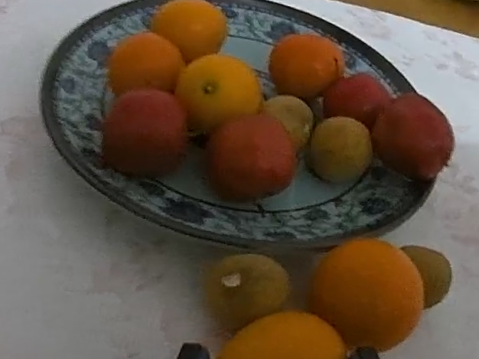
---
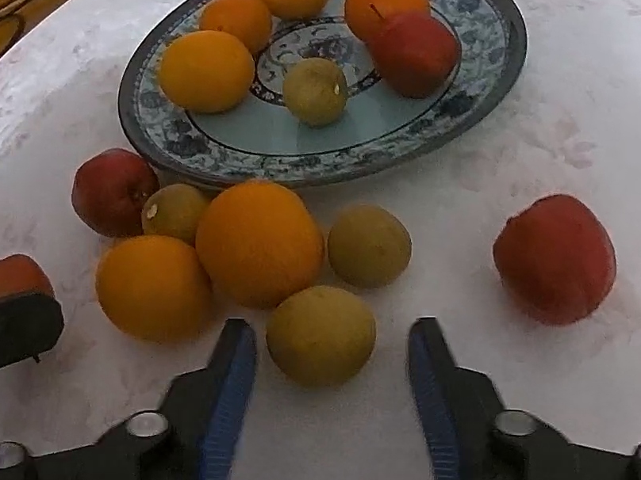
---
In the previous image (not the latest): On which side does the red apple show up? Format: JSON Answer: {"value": "right"}
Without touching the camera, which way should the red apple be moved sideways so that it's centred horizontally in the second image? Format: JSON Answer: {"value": "right"}
